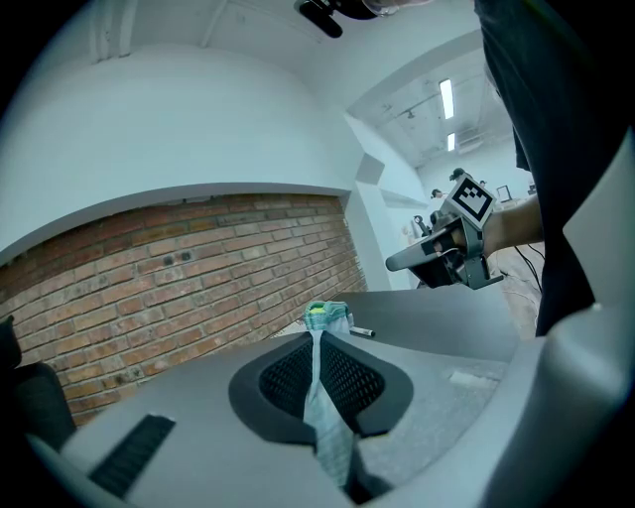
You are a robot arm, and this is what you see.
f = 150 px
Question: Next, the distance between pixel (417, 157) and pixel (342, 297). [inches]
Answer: The distance is about 193.1 in.

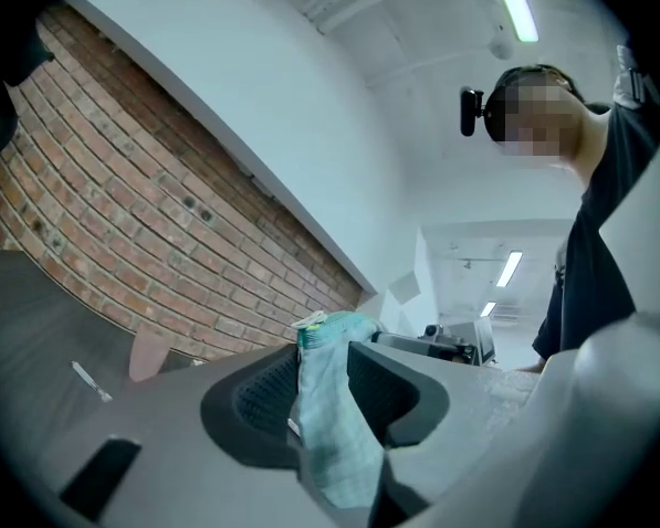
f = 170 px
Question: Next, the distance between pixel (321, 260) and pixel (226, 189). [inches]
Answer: The distance is about 22.5 in.

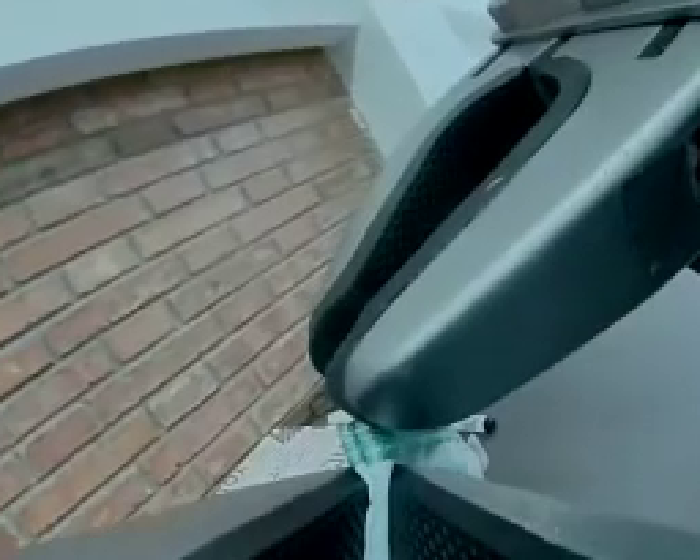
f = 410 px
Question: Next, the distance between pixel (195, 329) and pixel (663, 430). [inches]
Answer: The distance is about 25.5 in.

